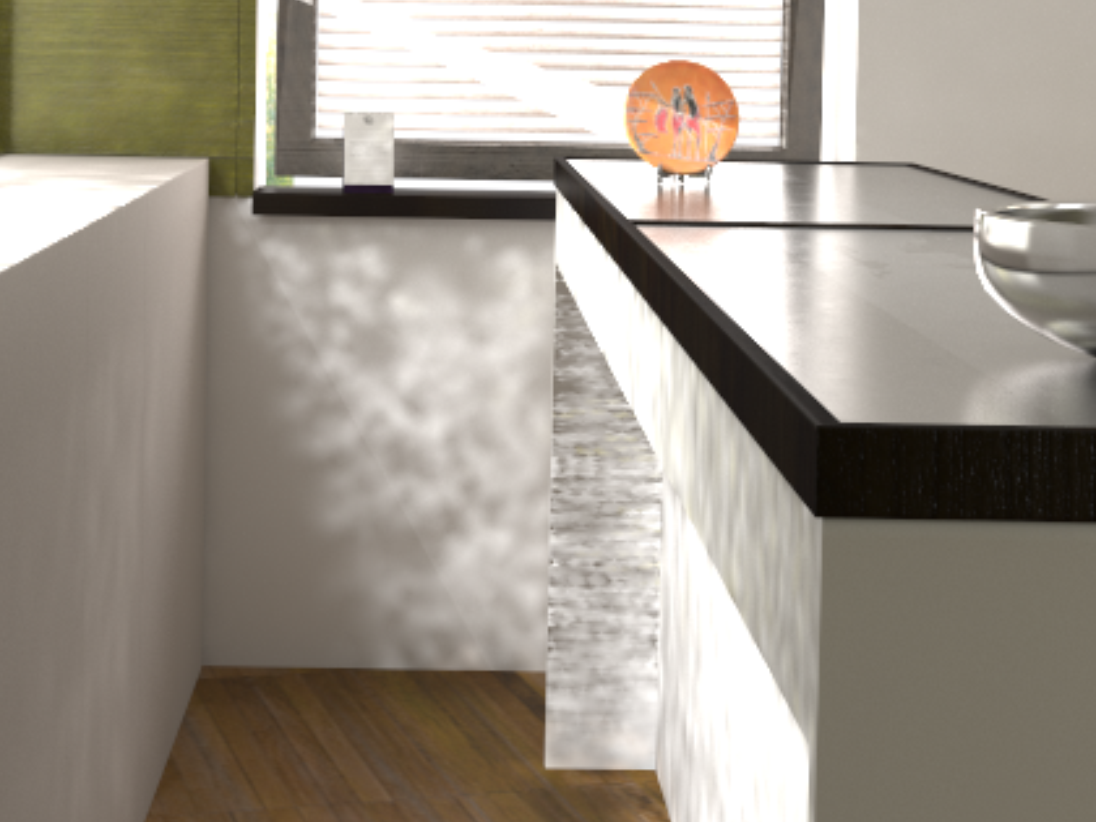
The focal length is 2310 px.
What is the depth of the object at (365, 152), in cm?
491.5
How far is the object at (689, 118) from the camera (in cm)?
359.6
